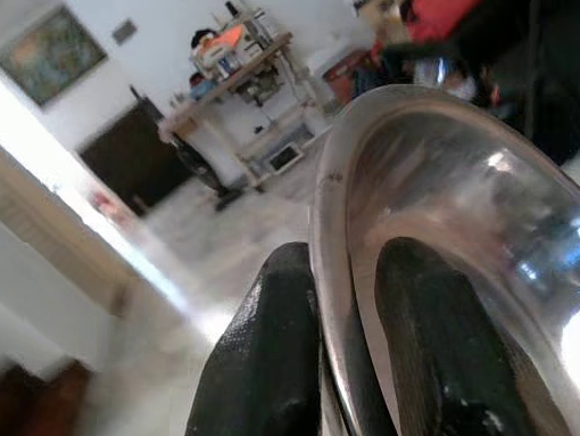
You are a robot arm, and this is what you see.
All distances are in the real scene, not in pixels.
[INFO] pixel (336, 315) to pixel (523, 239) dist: 0.144 m.
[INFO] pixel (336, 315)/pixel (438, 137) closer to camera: Pixel (336, 315).
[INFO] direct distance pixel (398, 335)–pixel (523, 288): 0.138 m.
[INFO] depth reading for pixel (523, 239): 0.187 m.
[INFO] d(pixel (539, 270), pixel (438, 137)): 0.079 m.
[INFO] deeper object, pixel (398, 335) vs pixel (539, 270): Pixel (539, 270).
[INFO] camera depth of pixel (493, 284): 0.183 m.
